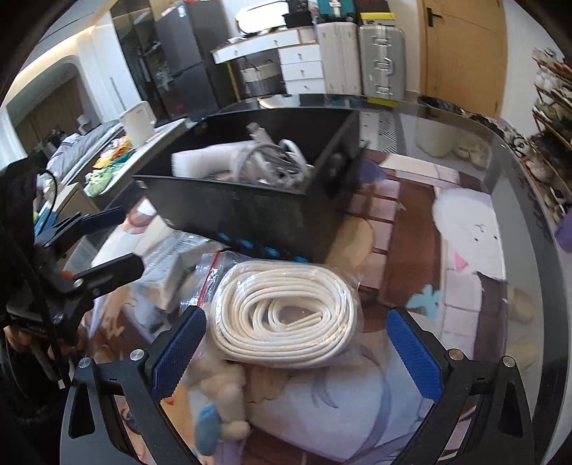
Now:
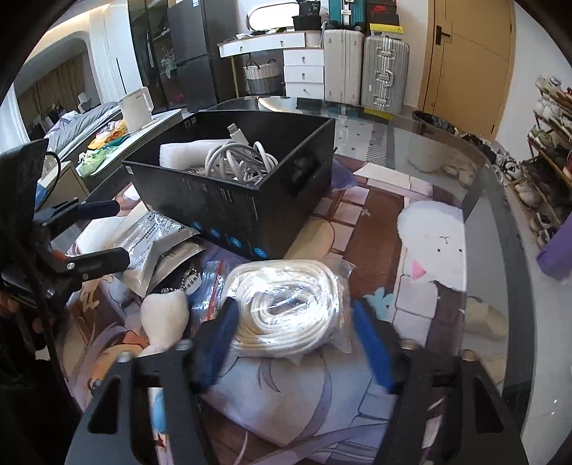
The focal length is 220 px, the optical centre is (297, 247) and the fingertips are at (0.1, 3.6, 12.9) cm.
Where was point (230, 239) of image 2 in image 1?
[264, 249]
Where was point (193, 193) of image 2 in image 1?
[220, 202]
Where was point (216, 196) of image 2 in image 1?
[249, 203]
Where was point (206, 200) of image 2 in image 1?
[236, 208]
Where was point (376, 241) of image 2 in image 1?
[416, 236]
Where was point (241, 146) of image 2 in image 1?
[268, 146]
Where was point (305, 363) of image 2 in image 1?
[361, 374]
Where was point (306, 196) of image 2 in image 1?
[342, 195]
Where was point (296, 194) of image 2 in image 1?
[335, 192]
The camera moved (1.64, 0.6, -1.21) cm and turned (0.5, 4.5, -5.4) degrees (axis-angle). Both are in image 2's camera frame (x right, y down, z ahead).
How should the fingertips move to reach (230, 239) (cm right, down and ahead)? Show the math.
Match in image 1: (264, 249)
Lens distortion: too large to triangulate
Depth ≈ 15.6 cm
Right of the camera ≈ -4.9 cm
Down from the camera ≈ -0.6 cm
Offset = (right, down, depth) − fingertips = (-4.9, -0.6, 15.6) − (0.1, 3.6, 12.9) = (-5.0, -4.2, 2.7) cm
If I closed now, would that point be between the fingertips? no
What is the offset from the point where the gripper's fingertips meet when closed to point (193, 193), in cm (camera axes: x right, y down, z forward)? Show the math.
Match in image 1: (220, 202)
Lens distortion: too large to triangulate
Depth ≈ 13.2 cm
Right of the camera ≈ -6.9 cm
Down from the camera ≈ -3.6 cm
Offset = (right, down, depth) − fingertips = (-6.9, -3.6, 13.2) − (0.1, 3.6, 12.9) = (-7.0, -7.2, 0.3) cm
If I closed now, would that point be between the fingertips? no
